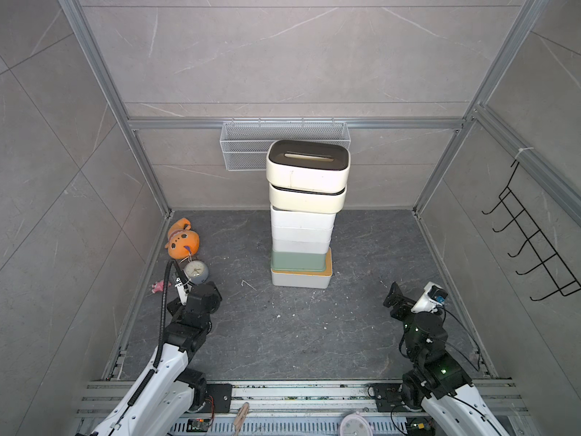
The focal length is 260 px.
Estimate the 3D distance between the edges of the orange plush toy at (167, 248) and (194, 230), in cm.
11.9
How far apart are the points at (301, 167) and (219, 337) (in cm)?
61.1
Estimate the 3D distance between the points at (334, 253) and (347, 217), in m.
0.207
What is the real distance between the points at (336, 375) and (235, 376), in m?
0.302
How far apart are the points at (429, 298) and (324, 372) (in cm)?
37.9
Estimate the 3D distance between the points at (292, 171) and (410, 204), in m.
0.889
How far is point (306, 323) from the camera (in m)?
0.893
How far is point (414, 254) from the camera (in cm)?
108.4
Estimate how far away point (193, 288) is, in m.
0.633
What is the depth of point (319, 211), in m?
0.696
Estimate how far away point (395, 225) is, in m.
1.197
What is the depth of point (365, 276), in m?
1.013
